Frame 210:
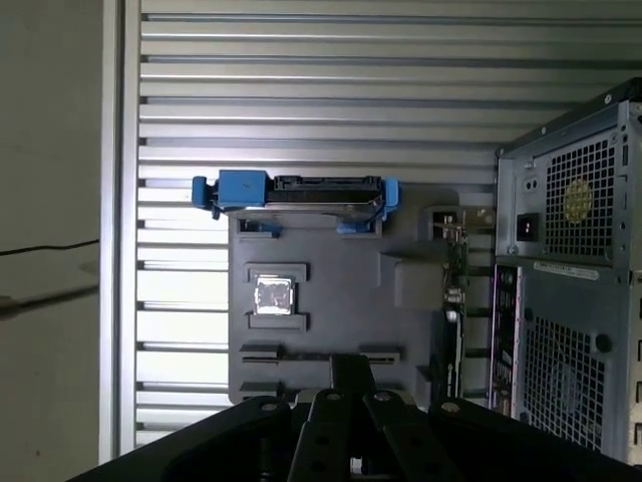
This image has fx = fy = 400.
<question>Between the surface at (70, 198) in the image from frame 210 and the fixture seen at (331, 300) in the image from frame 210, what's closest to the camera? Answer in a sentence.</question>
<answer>I'd say the fixture seen at (331, 300) in the image from frame 210.</answer>
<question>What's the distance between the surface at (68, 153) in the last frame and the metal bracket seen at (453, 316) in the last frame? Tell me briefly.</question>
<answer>~1.300 m</answer>
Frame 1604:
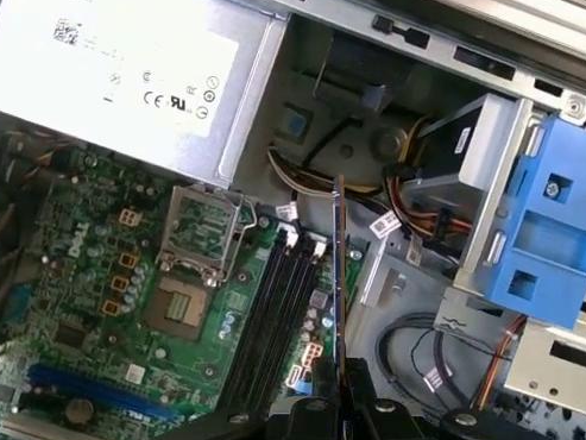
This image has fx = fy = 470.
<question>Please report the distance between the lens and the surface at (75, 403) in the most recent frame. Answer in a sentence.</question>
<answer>I'd say 0.343 m.</answer>
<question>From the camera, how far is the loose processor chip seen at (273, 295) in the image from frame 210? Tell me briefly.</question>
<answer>Somewhere near 0.360 m.</answer>
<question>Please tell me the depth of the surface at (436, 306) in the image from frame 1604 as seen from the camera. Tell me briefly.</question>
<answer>Close to 0.360 m.</answer>
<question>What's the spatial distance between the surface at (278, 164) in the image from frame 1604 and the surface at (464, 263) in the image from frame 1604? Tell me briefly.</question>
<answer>Just about 0.168 m.</answer>
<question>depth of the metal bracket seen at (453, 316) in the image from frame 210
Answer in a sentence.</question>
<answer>It's roughly 0.301 m from the lens.</answer>
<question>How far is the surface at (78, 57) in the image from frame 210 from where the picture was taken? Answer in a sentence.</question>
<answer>I'd estimate 1.200 m.</answer>
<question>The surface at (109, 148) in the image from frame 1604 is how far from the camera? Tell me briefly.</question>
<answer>Around 0.202 m.</answer>
